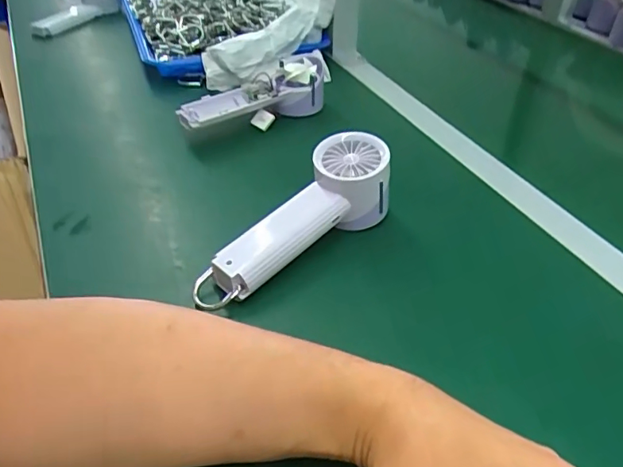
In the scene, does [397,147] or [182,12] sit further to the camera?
[182,12]

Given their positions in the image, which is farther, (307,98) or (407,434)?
(307,98)

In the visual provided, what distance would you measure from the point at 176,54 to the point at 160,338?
516 mm

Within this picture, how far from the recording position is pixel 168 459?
270mm

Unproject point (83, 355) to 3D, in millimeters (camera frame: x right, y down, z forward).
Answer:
(-116, 62, 270)

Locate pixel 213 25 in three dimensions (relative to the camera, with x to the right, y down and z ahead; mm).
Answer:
(-126, -270, 673)

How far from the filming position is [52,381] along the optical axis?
0.27 metres

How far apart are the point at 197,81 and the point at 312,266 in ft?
1.19

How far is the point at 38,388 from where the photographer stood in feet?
0.88

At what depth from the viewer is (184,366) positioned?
25.6cm

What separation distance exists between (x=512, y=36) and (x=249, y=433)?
3.423ft

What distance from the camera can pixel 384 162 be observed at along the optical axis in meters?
0.41

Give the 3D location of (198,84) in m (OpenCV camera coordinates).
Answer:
(-0.142, -0.188, 0.657)

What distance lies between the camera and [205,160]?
674 millimetres

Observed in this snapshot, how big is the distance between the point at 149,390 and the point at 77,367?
41 mm

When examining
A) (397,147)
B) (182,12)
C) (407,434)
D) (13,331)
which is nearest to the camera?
(407,434)

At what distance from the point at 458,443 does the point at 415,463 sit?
2.0cm

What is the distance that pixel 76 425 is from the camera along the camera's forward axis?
261 millimetres

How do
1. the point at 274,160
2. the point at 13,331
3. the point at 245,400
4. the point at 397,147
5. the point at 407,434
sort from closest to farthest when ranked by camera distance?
the point at 407,434 → the point at 245,400 → the point at 13,331 → the point at 397,147 → the point at 274,160

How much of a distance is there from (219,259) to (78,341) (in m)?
0.12

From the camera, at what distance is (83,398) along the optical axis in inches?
10.33

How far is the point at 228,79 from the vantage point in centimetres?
64.1

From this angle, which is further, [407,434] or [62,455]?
[62,455]
